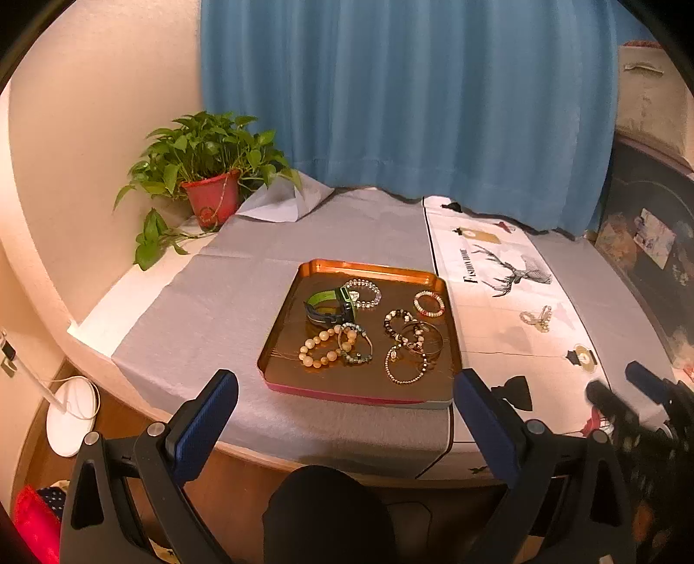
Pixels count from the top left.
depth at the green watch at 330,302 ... 0.386m
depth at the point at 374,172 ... 0.741m
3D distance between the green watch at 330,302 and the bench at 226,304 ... 0.176m
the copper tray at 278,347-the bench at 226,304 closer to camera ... the copper tray
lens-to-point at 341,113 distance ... 0.582m
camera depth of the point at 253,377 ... 0.310m
